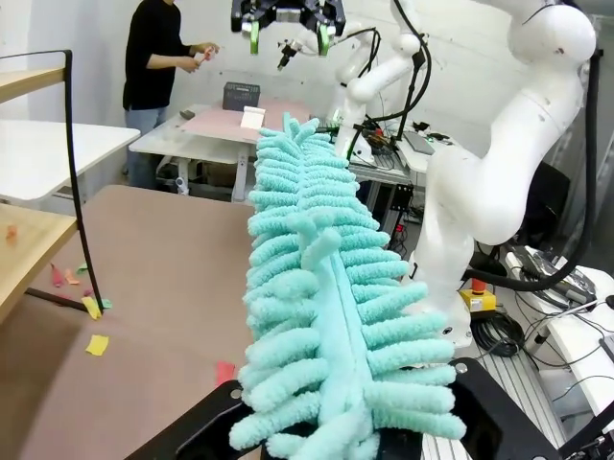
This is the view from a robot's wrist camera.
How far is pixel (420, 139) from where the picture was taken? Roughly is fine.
Looking through the camera, pixel (420, 139) is about 221 centimeters away.
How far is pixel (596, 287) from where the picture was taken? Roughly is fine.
Looking through the camera, pixel (596, 287) is about 85 centimeters away.
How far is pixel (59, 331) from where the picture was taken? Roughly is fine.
Looking through the camera, pixel (59, 331) is about 39 centimeters away.
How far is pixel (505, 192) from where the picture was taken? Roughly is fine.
Looking through the camera, pixel (505, 192) is about 46 centimeters away.
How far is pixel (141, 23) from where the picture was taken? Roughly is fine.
Looking through the camera, pixel (141, 23) is about 140 centimeters away.
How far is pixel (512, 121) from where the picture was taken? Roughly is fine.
Looking through the camera, pixel (512, 121) is about 46 centimeters away.
